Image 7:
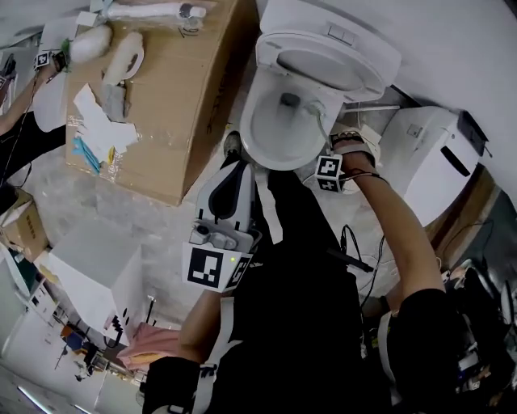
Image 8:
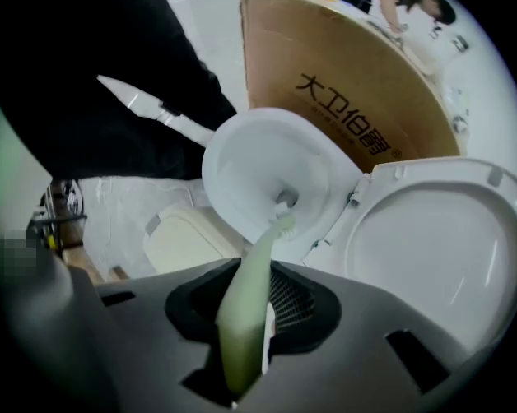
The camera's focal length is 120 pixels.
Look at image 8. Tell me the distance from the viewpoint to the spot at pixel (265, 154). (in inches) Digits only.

15.7

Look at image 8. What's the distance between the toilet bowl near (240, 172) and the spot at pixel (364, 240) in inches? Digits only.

14.4

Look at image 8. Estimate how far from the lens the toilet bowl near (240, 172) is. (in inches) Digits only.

15.2

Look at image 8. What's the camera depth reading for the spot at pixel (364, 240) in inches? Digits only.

7.5

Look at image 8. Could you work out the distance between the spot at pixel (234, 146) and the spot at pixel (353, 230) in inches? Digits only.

14.4

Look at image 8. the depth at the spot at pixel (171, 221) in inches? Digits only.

10.8

